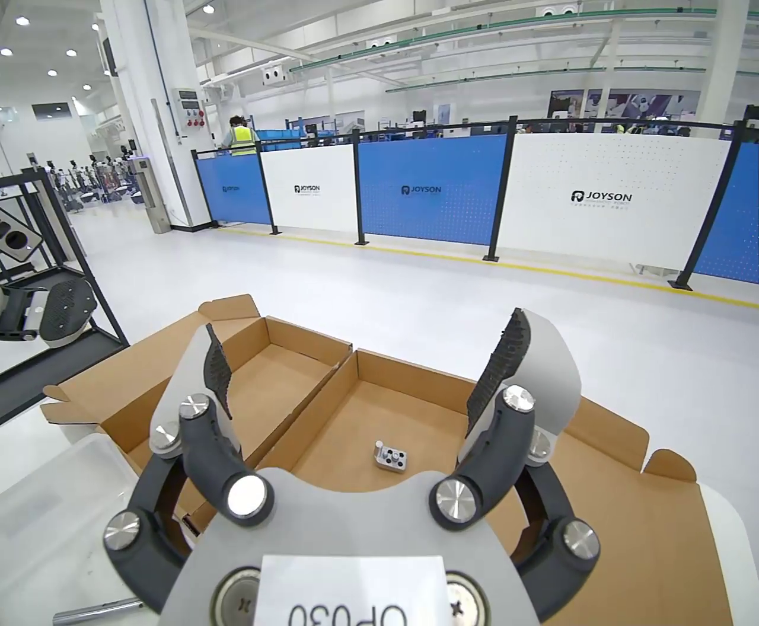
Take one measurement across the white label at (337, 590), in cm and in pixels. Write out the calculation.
Physical size ≈ 3.2 cm
Edges: (258, 590), (447, 590)
Size in the image = 447 − 258 = 189 px
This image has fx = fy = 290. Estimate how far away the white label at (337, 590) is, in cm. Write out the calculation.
Distance = focal length × physical size / size in the image = 290 × 3.2 / 189 = 4.9 cm
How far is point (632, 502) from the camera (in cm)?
27.8
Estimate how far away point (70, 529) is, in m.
0.315
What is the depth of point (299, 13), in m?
4.617
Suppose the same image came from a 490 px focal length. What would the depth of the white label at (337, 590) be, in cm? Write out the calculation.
Distance = focal length × physical size / size in the image = 490 × 3.2 / 189 = 8.3 cm
